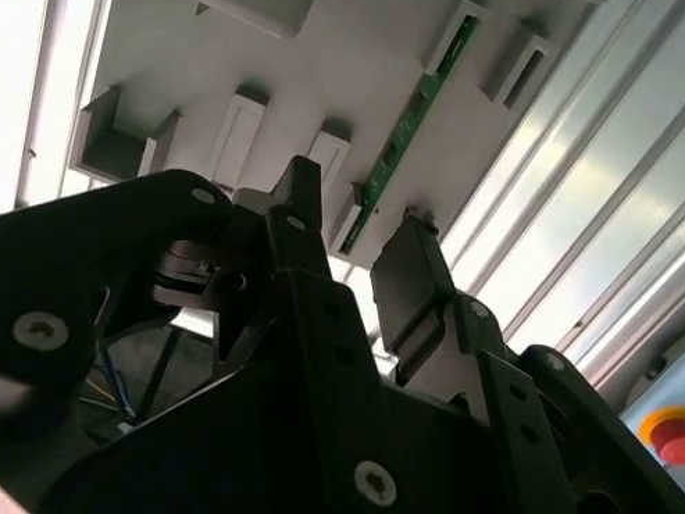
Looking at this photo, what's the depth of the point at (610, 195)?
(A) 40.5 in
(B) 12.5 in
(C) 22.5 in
(B)
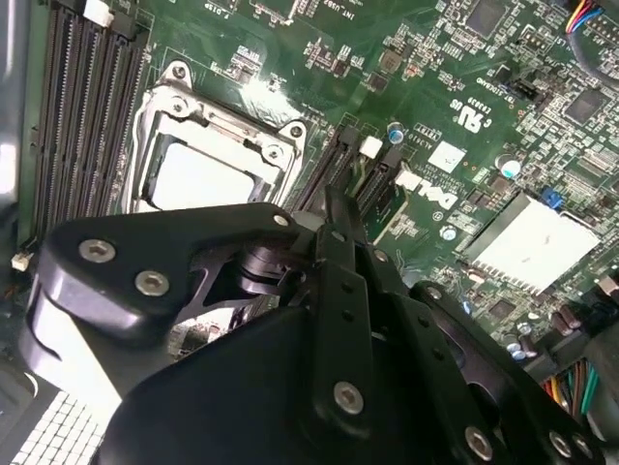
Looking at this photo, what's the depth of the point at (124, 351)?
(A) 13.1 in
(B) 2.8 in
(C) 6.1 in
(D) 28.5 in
(B)
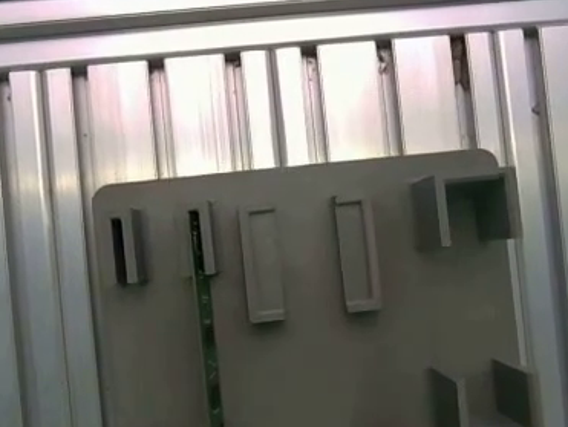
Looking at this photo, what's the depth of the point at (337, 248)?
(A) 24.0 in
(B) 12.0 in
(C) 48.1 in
(B)
